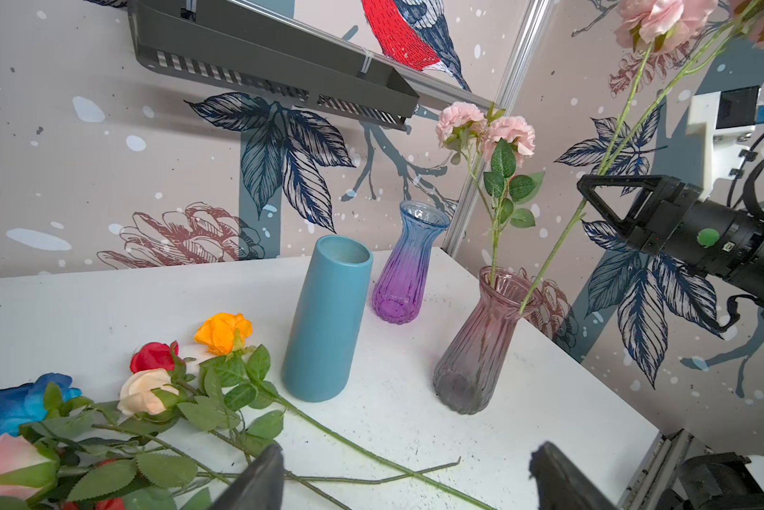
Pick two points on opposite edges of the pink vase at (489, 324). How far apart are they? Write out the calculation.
Physical size ≈ 22.8 cm
Edge pixels: (451, 409), (513, 272)
Apparent size = √((513 − 451)² + (409 − 272)²) = 150 px
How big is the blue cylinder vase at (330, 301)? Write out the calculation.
Physical size ≈ 22.1 cm
Edge pixels: (308, 401), (346, 237)
Apparent size = √((346 − 308)² + (401 − 237)²) = 168 px
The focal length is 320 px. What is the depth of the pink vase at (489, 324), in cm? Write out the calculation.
Distance = focal length × physical size ÷ apparent size = 320 × 22.8 ÷ 150 = 48.6 cm
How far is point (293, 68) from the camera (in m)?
0.432
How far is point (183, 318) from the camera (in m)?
0.511
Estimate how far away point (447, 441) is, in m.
0.473
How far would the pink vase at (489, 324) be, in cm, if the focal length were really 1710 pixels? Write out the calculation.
Distance = focal length × physical size ÷ apparent size = 1710 × 22.8 ÷ 150 = 259.9 cm
